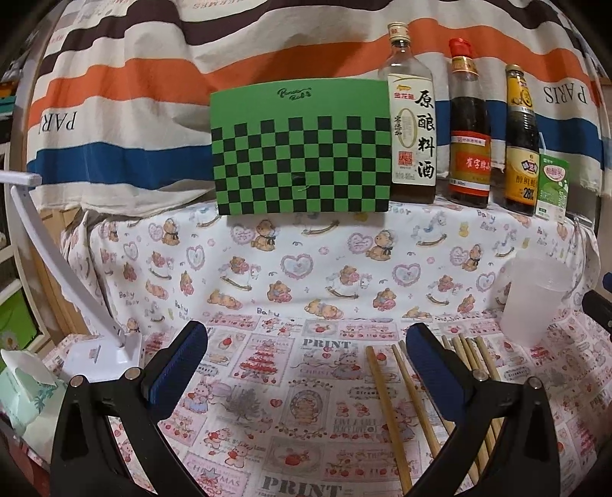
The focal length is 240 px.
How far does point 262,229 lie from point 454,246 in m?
0.23

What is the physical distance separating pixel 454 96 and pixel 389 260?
0.25m

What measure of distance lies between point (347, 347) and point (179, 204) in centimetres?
28.9

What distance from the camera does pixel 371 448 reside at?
12.8 centimetres

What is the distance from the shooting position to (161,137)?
0.24m

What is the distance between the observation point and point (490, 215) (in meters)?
0.23

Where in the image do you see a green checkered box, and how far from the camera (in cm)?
[302, 149], 20.1 cm

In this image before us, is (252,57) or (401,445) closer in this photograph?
(401,445)

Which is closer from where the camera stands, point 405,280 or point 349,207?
point 349,207

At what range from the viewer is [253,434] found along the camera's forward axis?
144 mm

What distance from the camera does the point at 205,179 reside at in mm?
304

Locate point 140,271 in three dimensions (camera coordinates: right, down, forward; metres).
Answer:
(-0.257, 0.025, 0.302)

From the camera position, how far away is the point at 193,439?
0.13m

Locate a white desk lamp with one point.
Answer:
(100, 352)

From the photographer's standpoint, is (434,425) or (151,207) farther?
(151,207)

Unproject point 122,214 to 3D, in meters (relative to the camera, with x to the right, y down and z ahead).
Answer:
(-0.264, -0.059, 0.261)

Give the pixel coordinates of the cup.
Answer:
(536, 298)

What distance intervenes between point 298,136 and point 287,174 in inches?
1.48

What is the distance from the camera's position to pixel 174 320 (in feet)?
1.04

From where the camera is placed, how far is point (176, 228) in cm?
26.8
